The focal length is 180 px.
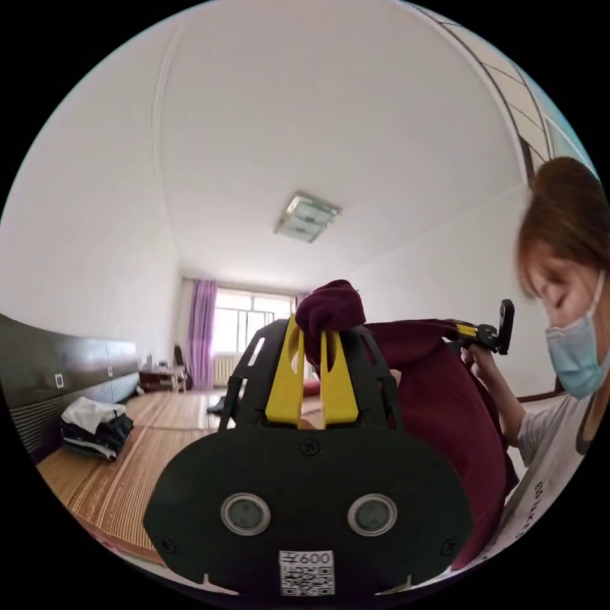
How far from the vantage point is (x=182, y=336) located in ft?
12.982

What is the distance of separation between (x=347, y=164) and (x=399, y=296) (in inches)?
101.33

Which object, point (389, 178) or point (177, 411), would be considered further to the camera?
point (389, 178)

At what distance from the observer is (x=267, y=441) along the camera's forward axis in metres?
0.047

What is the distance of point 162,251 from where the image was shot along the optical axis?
8.085ft

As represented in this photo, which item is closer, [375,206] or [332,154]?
[332,154]

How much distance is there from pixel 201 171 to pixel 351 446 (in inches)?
109.76

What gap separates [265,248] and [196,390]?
3.801m

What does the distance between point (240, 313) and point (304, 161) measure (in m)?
4.308

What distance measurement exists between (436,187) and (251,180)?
266.7 cm

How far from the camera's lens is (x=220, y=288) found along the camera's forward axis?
485.3 cm

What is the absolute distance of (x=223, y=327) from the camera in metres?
4.743

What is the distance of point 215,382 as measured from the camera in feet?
13.606

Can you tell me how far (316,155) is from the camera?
1664 mm

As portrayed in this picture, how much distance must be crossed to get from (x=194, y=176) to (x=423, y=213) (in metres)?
3.594

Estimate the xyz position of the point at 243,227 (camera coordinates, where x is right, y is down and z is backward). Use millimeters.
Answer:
(-1125, -1446, -2833)

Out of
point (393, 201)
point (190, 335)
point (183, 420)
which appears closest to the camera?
point (183, 420)

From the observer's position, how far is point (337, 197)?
232.9 cm

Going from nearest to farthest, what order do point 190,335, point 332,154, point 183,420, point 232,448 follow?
point 232,448 < point 183,420 < point 332,154 < point 190,335

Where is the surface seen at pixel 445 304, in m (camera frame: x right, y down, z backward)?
(2.312, -0.095, -2.478)

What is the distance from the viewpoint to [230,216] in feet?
8.335

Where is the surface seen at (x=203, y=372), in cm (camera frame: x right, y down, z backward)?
(-267.7, 159.8, -398.1)

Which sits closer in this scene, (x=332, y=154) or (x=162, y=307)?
(x=332, y=154)
